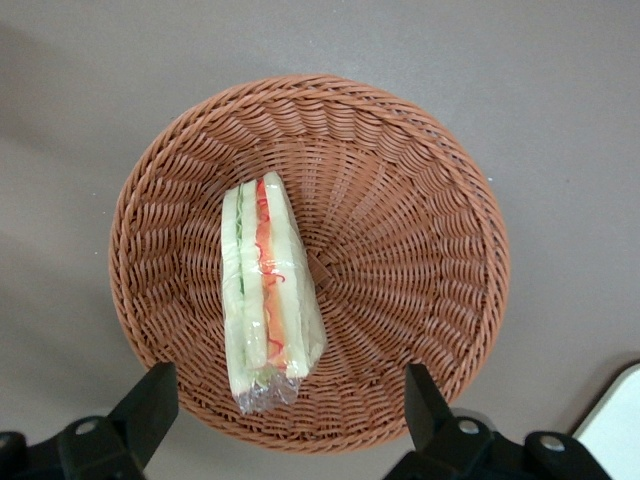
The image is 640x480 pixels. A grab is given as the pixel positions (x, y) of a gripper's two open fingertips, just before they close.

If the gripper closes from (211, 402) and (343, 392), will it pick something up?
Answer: No

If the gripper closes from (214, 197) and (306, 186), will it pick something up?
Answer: No

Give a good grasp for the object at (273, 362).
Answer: [[212, 317], [318, 300]]

